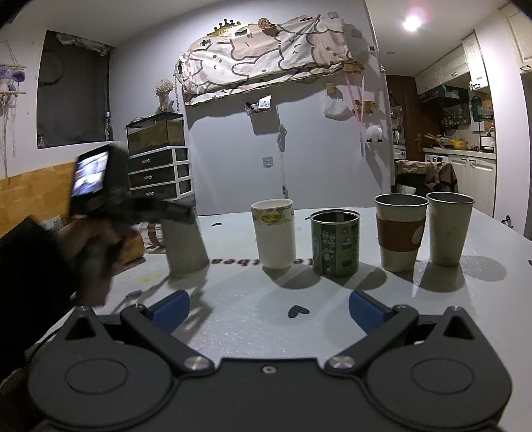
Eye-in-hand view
Okay, the white cup at (272, 215) versus the brown-sleeved cup at (401, 213): which one's closer to the camera?
[A] the white cup [B] the brown-sleeved cup
B
Grasp planning: width of the white cup at (272, 215)?
[A] 6 centimeters [B] 9 centimeters
A
For my lab report, what is the width of the green can?
[A] 10 centimeters [B] 7 centimeters
B
how far away is the green can from the camera in this shot
[A] 32 centimeters [B] 106 centimeters [C] 17 centimeters [D] 58 centimeters
A
How long is the white cup at (272, 215)?
[A] 11 centimeters [B] 19 centimeters
A
